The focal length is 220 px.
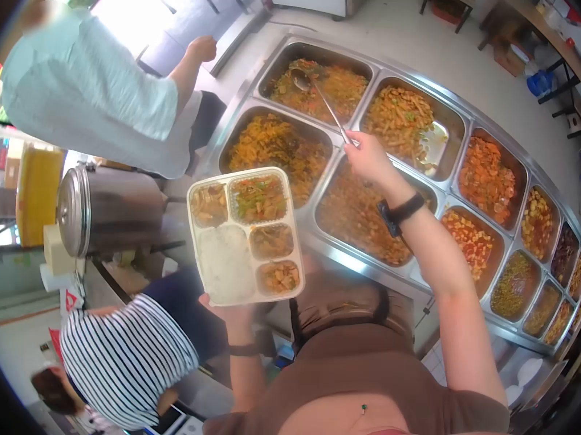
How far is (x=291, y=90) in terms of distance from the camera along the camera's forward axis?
2.170 feet

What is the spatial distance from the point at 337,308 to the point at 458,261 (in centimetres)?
29.0

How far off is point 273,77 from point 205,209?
50.6 centimetres

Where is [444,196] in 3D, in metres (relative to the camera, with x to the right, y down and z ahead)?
(0.421, -0.052, 0.507)

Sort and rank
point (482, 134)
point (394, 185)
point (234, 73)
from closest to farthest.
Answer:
point (394, 185)
point (482, 134)
point (234, 73)

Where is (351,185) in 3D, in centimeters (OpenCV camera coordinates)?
(17.1, -9.0, 60.4)

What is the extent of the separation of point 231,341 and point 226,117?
0.608 m

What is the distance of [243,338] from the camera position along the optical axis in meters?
0.413

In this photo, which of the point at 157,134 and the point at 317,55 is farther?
the point at 317,55

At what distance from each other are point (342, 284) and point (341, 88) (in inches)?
22.61

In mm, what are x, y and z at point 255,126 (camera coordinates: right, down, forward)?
(-105, -269, 617)

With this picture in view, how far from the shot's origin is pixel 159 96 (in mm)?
295

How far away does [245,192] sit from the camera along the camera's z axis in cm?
41.4

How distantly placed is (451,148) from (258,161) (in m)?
0.612

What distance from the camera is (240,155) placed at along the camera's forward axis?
0.632 m

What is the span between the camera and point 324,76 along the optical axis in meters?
0.637

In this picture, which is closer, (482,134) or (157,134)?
(157,134)

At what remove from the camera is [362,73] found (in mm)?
573

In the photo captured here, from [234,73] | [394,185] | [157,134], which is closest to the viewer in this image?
[394,185]

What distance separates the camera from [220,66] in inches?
56.60

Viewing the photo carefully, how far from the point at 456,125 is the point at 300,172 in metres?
0.538

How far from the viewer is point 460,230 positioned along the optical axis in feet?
1.821

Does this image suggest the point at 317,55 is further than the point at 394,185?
Yes
